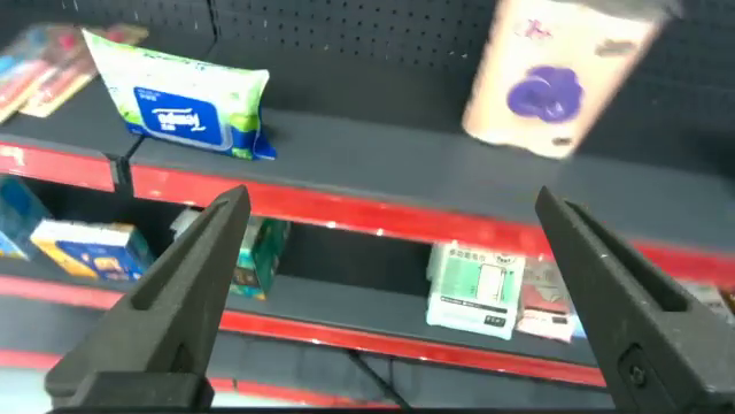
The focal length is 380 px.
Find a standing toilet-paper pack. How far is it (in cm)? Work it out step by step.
Position in the image: (551, 79)
Edge pixels: (485, 44), (621, 83)
Span in the image = √((621 - 485)² + (83 - 44)²) = 141 px
Actual span ≈ 16.3 cm
Depth = focal length · actual span / span in the image = 380 · 16.3 / 141 = 43.9 cm
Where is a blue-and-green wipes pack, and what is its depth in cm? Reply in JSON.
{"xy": [178, 98], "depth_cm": 40.5}
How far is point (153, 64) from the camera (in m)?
0.39
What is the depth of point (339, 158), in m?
0.47
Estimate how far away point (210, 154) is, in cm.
45.5
